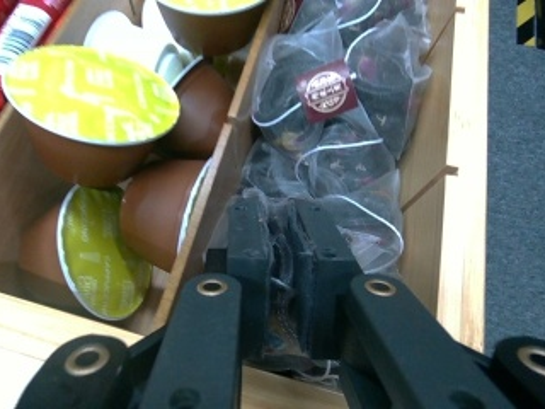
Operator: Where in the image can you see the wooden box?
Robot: (469,196)
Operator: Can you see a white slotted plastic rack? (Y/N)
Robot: N
